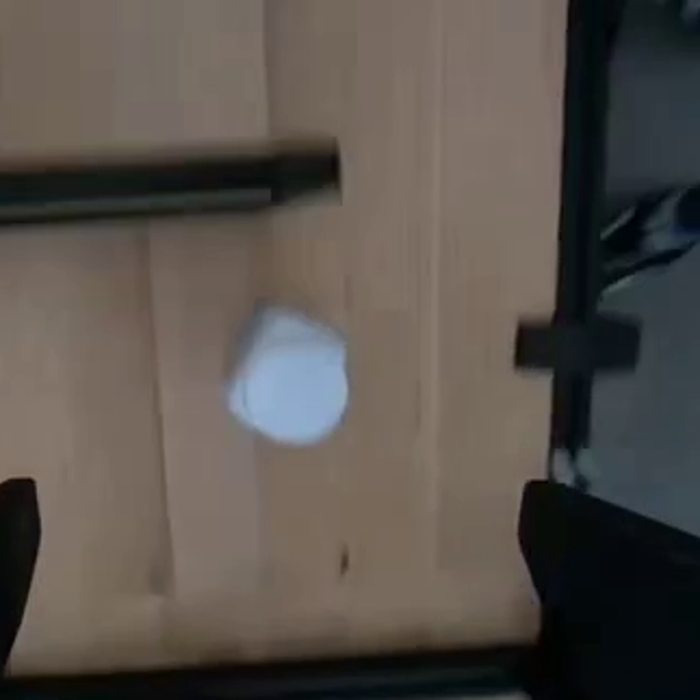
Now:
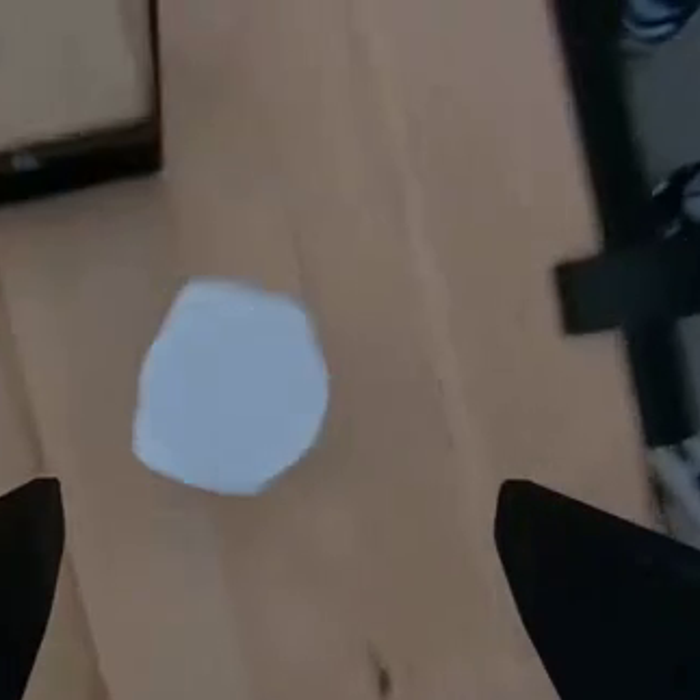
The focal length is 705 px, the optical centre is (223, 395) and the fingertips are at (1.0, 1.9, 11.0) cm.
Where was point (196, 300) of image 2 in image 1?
[280, 333]
